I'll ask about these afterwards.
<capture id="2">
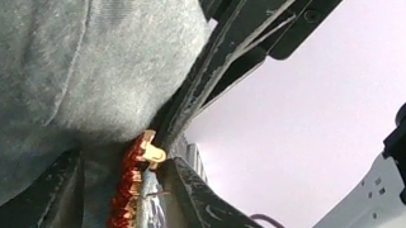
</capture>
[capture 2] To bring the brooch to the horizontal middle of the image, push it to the right.
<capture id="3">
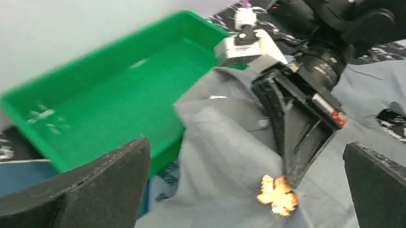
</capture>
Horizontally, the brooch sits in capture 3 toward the right.
